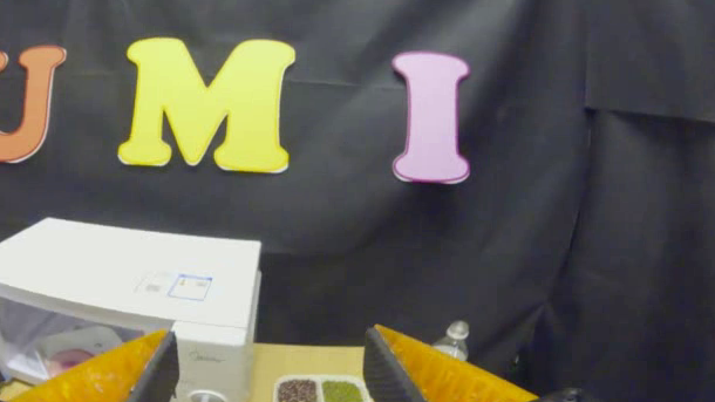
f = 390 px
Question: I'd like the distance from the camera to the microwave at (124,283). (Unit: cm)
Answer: 39.5 centimetres

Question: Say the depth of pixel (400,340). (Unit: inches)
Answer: 5.4 inches

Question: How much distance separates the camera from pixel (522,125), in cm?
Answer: 83.3 centimetres

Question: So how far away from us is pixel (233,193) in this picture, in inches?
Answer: 29.2 inches

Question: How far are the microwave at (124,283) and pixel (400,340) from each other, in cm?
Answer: 40.5 centimetres

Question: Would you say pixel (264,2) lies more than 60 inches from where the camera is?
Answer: No

